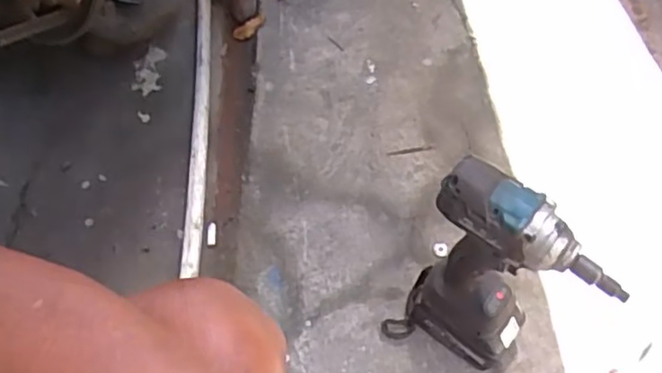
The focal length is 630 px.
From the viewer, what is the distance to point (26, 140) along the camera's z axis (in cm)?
83.8

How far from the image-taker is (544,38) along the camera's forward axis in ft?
3.386

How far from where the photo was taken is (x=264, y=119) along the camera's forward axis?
2.896 feet

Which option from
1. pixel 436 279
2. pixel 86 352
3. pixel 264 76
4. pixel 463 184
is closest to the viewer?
pixel 86 352

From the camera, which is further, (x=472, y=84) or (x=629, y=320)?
(x=472, y=84)

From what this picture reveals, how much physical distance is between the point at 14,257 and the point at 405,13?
0.788 m

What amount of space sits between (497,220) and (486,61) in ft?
1.877

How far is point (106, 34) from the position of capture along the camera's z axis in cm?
89.0

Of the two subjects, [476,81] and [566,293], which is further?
[476,81]

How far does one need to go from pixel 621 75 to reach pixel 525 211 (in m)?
0.590

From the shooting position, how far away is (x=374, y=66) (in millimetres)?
949

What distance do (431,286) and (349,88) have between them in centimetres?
35.7

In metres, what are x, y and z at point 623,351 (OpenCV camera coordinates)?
(0.331, 0.187, 0.704)

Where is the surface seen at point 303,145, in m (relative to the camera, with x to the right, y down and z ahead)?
(-0.037, -0.056, 0.864)

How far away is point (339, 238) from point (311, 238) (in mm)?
35

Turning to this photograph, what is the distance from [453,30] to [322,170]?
340 millimetres

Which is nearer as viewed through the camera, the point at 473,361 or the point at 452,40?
the point at 473,361

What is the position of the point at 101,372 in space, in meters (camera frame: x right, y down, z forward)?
(-0.103, 0.083, 0.296)

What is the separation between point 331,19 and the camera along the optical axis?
988 millimetres

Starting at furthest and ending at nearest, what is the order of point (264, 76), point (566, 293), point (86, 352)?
point (264, 76) > point (566, 293) > point (86, 352)

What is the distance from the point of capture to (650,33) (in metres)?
1.028

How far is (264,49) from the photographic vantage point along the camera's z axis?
3.118 feet

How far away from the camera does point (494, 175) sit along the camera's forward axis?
1.778 feet
